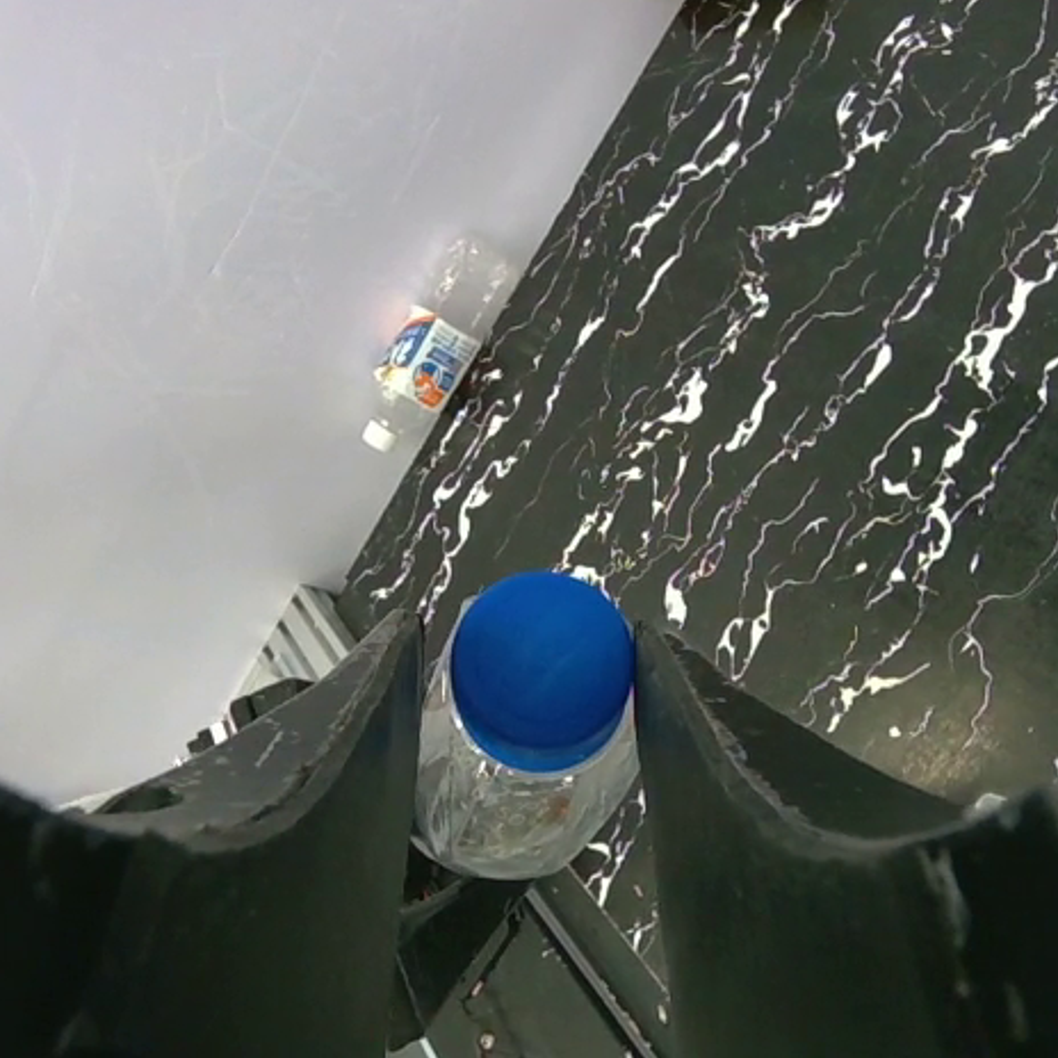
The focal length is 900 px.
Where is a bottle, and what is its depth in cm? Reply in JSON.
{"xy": [425, 365], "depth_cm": 74.4}
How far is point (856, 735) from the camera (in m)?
0.470
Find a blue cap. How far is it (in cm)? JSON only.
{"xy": [541, 644], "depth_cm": 14.0}
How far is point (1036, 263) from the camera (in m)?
0.476
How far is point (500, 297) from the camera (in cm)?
76.7
